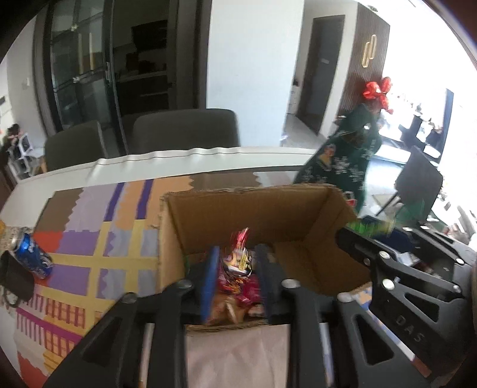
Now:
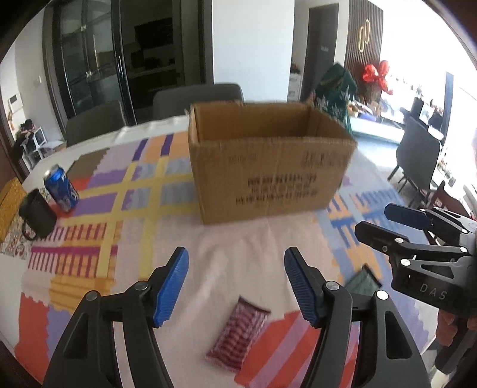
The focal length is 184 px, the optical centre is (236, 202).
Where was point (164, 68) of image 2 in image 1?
[158, 72]
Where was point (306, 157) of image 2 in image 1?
hidden
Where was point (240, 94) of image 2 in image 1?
[236, 123]
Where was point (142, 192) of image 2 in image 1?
[117, 276]
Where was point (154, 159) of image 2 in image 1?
[129, 224]
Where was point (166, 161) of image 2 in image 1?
[142, 229]
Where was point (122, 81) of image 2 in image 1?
[109, 89]
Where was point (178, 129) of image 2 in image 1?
[159, 172]
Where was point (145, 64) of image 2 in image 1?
[140, 67]
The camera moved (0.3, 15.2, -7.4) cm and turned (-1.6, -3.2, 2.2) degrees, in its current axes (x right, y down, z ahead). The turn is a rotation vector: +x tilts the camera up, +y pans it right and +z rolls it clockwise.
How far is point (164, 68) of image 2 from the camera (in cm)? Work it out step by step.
Same point in image 1: (158, 72)
Lens distortion: too large to triangulate
Depth by eye ≈ 227.6 cm
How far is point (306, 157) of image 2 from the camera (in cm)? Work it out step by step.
Same point in image 1: hidden, so can't triangulate
Depth by eye ≈ 21.4 cm
